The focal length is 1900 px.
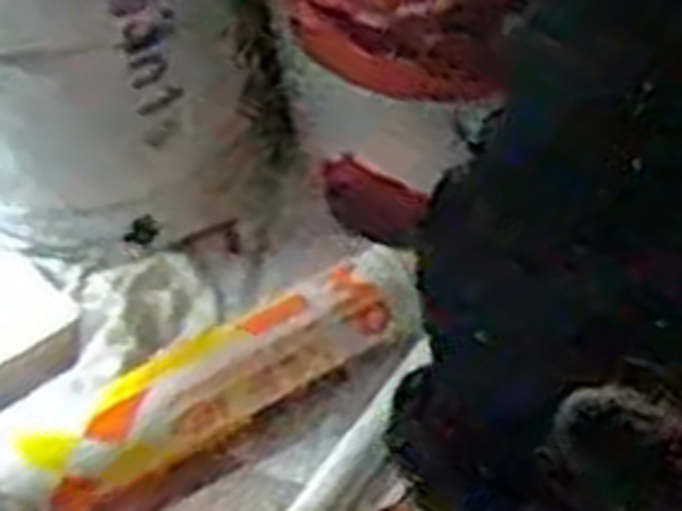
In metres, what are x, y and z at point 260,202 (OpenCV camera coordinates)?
(-0.041, -0.027, 0.989)

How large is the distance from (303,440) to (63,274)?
0.560ft

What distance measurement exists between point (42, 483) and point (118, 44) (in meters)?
0.205

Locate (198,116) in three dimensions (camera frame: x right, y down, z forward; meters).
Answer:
(-0.070, -0.069, 0.946)

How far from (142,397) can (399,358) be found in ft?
0.382

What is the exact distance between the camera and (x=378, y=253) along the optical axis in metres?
0.890

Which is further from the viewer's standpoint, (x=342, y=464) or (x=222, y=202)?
(x=222, y=202)

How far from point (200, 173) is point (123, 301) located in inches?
3.01

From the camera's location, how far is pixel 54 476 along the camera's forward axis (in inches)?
33.09

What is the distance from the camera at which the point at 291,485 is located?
0.857 meters

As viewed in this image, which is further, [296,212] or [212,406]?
[296,212]

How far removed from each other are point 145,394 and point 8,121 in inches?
5.55

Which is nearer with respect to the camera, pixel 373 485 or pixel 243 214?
pixel 373 485

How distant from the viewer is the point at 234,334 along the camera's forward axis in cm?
87.2

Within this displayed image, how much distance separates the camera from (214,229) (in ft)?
3.195

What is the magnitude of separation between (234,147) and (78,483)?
205 mm

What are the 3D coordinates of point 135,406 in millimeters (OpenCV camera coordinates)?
(-90, 66, 854)

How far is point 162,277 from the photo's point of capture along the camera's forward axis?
0.946m

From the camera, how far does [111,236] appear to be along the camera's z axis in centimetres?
94.5

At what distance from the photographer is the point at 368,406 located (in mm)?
871

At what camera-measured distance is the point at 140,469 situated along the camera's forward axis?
851 millimetres
